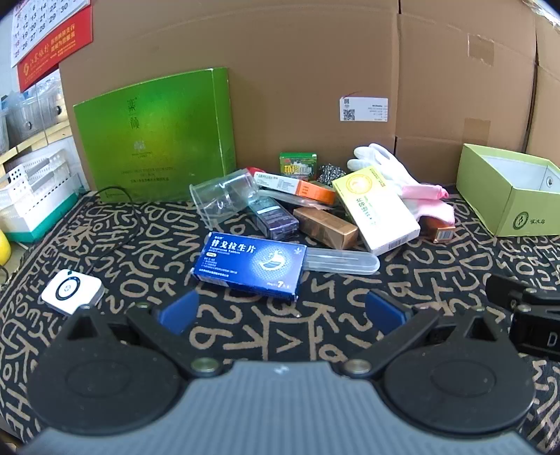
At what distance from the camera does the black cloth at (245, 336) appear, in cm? 20.9 cm.
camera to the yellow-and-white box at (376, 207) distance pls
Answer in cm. 30.0 cm.
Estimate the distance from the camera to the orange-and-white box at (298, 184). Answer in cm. 31.6 cm.
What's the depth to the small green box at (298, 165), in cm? 41.5 cm.
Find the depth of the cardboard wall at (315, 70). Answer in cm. 34.0 cm.
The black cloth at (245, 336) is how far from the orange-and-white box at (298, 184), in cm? 18.9 cm.
